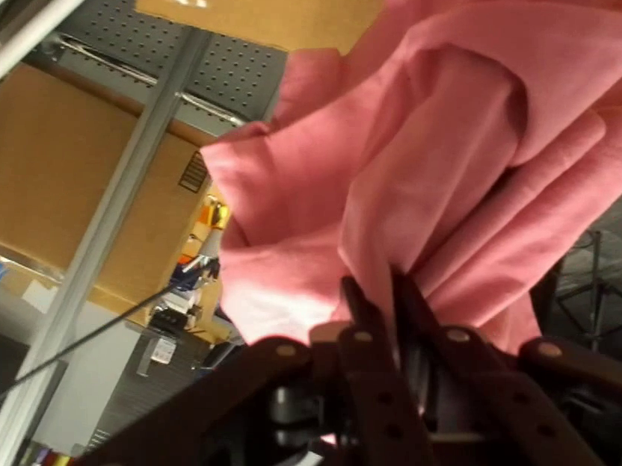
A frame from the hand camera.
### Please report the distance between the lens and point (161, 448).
89 millimeters

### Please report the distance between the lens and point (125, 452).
87 millimeters

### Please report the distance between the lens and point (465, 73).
156 millimeters

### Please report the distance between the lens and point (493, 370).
111 millimeters

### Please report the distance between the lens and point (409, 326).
143 millimeters

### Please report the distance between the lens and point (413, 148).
156 millimeters

